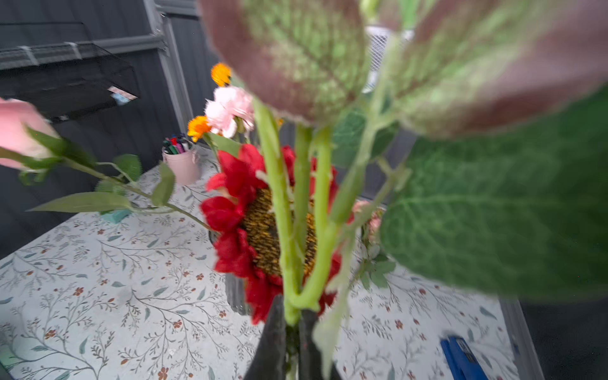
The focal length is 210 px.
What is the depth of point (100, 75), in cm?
62.7
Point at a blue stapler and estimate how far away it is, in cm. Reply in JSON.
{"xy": [463, 359], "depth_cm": 38.3}
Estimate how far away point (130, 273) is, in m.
0.509
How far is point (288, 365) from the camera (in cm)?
6.4
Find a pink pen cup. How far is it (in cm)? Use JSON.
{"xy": [182, 162], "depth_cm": 70.1}
